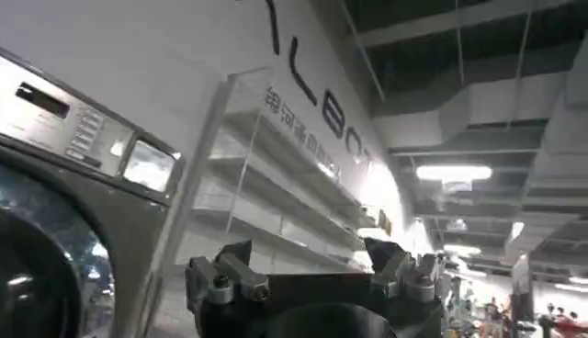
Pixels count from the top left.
The spot at (213, 67) appears at a camera distance of 6.6 feet.
The control panel seen at (83, 156) is at a depth of 1.7 feet.
The spot at (488, 89) appears at a camera distance of 14.4 feet.
Between the spot at (518, 129) and the spot at (554, 46), the greater distance from the camera belongs to the spot at (518, 129).
